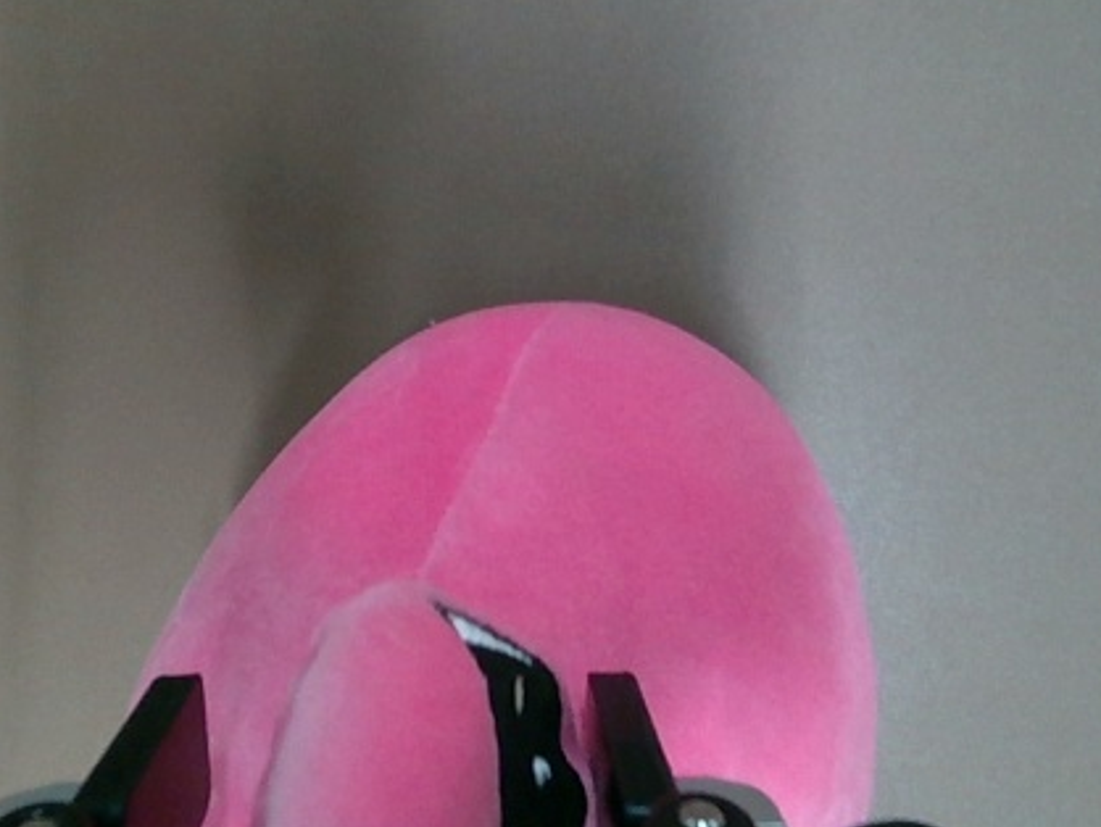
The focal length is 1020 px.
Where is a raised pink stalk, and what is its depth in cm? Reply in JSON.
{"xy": [364, 765], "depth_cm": 11.3}
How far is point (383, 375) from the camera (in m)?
0.208
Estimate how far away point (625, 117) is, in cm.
27.9
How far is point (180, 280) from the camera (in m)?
0.304
